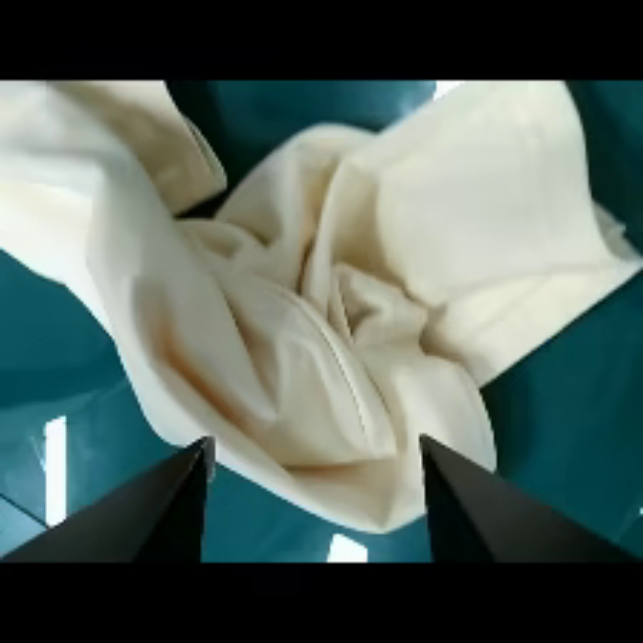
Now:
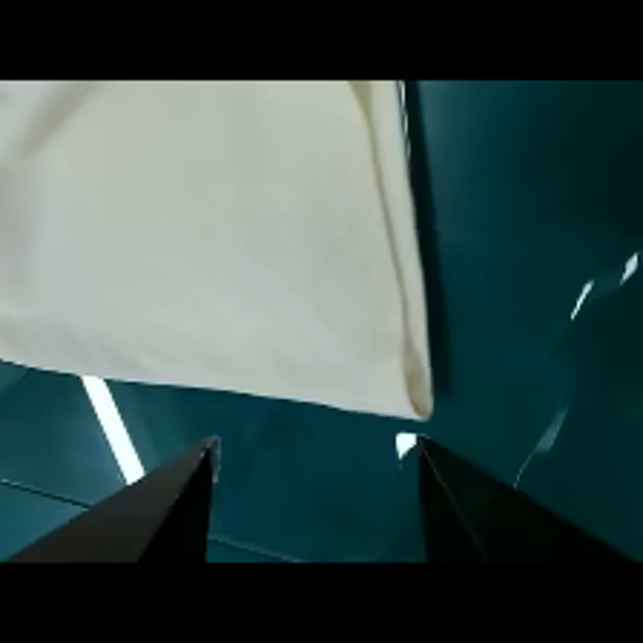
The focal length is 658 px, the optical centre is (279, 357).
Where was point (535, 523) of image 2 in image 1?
on the gripper
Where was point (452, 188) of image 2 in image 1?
out of view
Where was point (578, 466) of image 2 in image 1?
out of view
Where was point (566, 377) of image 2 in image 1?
out of view
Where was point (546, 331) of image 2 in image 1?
out of view
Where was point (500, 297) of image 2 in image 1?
out of view
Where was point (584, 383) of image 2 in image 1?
out of view
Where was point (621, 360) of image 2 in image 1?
out of view
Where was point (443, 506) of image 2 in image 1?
on the gripper
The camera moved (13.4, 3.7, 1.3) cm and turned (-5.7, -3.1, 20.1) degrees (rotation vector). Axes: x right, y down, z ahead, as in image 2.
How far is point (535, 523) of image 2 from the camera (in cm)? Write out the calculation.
Match in image 1: it moves with the camera, so can't triangulate
Depth ≈ 12.1 cm
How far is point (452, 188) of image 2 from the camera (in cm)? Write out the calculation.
Match in image 1: out of view, so can't triangulate
Depth ≈ 22.3 cm
